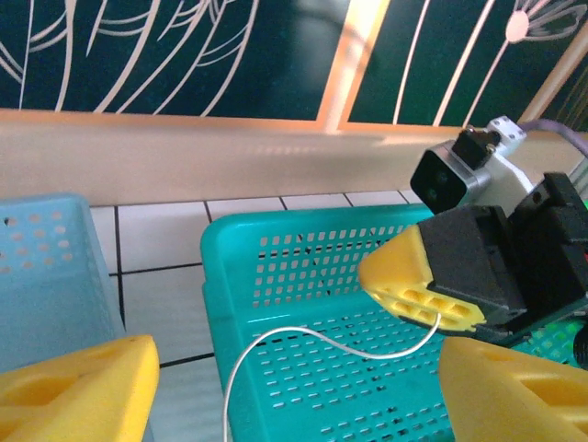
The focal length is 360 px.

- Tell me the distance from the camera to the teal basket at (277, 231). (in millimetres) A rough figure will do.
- 293 mm
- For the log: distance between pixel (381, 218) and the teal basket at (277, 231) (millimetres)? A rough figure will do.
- 99 mm
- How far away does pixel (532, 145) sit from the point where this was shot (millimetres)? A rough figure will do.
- 616 mm
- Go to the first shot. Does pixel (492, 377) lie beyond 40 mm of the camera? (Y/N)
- Y
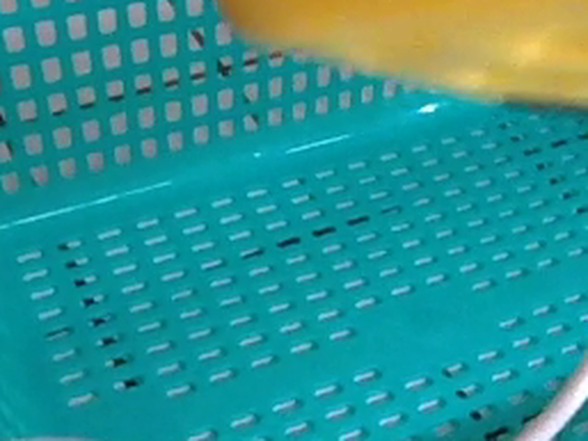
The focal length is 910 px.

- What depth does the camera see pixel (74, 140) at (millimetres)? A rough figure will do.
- 326 mm
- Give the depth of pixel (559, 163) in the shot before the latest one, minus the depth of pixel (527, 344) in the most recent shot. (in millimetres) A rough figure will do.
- 355 mm
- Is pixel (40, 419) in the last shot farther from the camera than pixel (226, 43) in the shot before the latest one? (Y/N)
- N
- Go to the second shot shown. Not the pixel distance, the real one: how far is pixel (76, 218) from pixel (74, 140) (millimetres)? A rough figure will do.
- 31 mm
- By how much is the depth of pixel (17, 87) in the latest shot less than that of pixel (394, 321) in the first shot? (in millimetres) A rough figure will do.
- 67 mm
